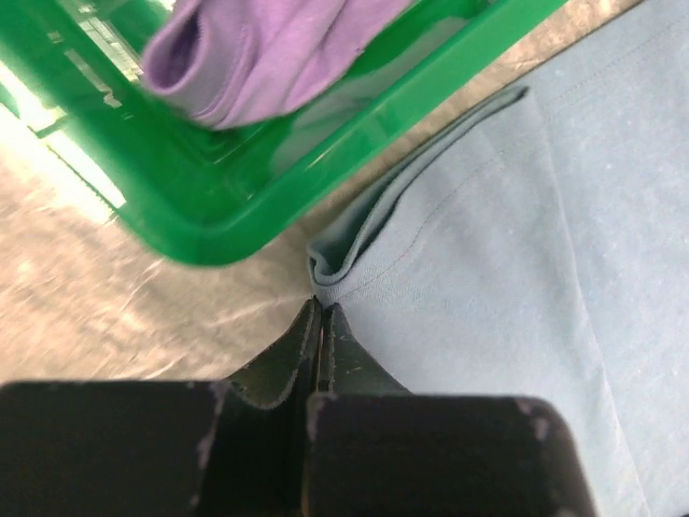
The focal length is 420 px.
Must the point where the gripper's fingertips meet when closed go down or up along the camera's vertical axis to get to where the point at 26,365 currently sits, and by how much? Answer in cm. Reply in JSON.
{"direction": "down", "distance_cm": 2.3}

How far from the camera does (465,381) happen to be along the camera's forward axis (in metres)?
0.243

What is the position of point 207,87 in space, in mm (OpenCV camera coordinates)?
(-39, -50, 120)

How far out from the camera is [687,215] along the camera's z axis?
0.246m

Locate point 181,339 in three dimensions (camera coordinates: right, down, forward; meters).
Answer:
(-0.068, 0.033, 0.178)

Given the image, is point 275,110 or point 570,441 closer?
point 570,441

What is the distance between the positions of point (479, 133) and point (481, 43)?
0.090 meters

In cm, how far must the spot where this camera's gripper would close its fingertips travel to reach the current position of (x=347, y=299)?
4.5

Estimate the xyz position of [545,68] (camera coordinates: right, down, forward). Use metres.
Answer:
(0.086, -0.082, 0.178)

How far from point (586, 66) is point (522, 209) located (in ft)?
0.226

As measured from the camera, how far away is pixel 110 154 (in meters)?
0.090

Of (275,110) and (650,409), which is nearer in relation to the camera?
(275,110)

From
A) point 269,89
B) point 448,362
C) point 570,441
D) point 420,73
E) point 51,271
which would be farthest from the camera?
point 448,362

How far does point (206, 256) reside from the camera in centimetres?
10.5

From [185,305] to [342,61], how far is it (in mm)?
111

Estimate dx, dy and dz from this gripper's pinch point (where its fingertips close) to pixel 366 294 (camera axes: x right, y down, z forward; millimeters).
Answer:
(17, -2, 48)

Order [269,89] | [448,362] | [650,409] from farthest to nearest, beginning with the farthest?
[650,409], [448,362], [269,89]

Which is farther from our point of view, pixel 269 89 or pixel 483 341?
pixel 483 341

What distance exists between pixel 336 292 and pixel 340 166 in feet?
0.295

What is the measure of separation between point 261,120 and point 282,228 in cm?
5.2

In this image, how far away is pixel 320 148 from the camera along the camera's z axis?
0.102m

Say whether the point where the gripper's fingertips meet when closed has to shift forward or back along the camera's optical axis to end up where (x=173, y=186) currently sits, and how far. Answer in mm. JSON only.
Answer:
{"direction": "back", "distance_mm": 41}

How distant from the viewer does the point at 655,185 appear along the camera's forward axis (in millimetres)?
232

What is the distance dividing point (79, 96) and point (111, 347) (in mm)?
112

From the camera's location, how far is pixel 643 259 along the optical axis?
256 mm

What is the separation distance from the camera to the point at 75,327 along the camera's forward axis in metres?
0.163

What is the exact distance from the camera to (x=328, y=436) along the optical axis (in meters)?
0.031
